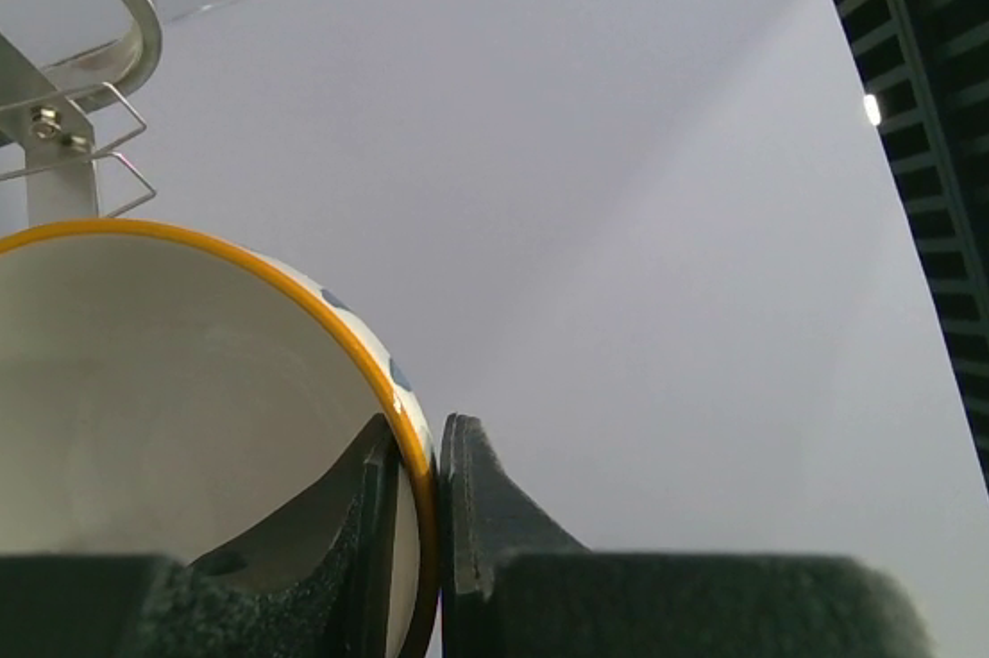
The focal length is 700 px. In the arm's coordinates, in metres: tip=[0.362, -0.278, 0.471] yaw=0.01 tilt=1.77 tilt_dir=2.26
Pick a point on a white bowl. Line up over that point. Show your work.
White bowl: at (106, 385)
Spot straight below the gripper: (44, 548)
Error right in the image ≈ -0.029 m (measured in the arm's xy plane; from this camera angle, the point appears right of the landing spot)
Error up in the image ≈ 0.009 m
Image right, in the arm's axes = (cos(yaw), sin(yaw)) = (cos(0.01), sin(0.01)) = (1.000, 0.010)
Image up, in the arm's axes = (-sin(yaw), cos(yaw)) = (-0.010, 1.000)
Move = error right × image right + error up × image up = -0.029 × (1.000, 0.010) + 0.009 × (-0.010, 1.000) = (-0.029, 0.009) m
New position = tip + move = (0.362, -0.278) + (-0.029, 0.009) = (0.333, -0.269) m
Length of the move = √((-0.029)² + 0.009²) = 0.030 m
Lined up before moving (within 0.02 m)? 0.030 ≥ 0.02, so no
